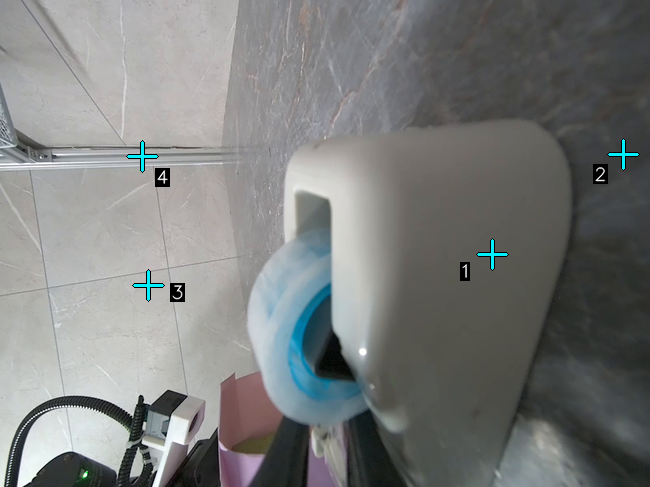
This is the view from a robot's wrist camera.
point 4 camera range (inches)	28.4
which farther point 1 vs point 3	point 3
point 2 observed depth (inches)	2.0
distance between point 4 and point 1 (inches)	34.2
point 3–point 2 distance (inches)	33.9
